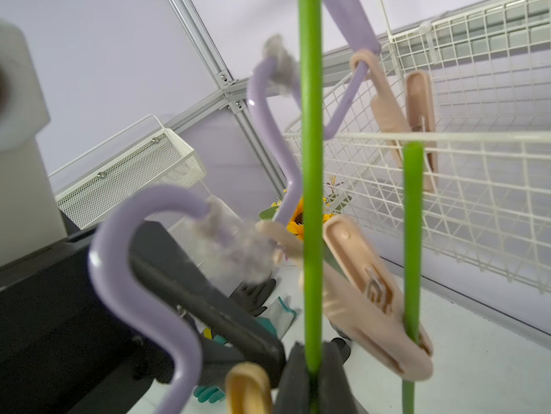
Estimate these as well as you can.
Input: Depth reading at the surface at (2, 293)? Give it in m. Reply in plain English.
Output: Roughly 0.098 meters from the viewpoint.
Input: hey which is further back, the surface at (23, 371) or the longer stem at (310, 142)
Reply in plain English.
Output: The surface at (23, 371) is deeper.
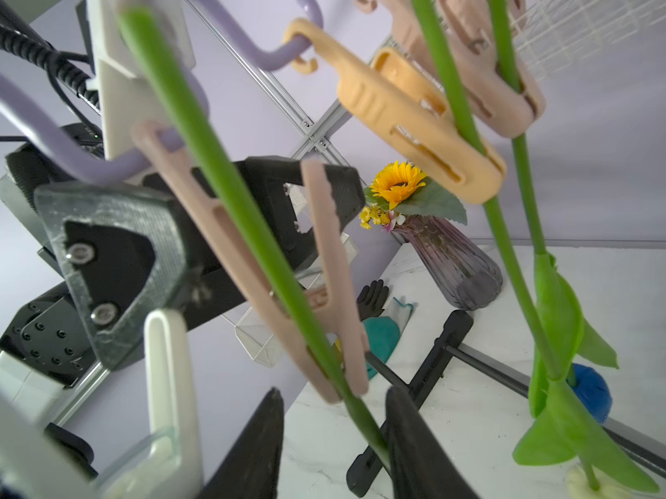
Input: Depth reading at the surface at (237, 347)? Give it in m. Reply in plain English.
Output: Roughly 0.709 meters from the viewpoint.
Input: hey which is further back, the surface at (403, 461) or the surface at (290, 97)
Reply in plain English.
Output: The surface at (290, 97) is deeper.
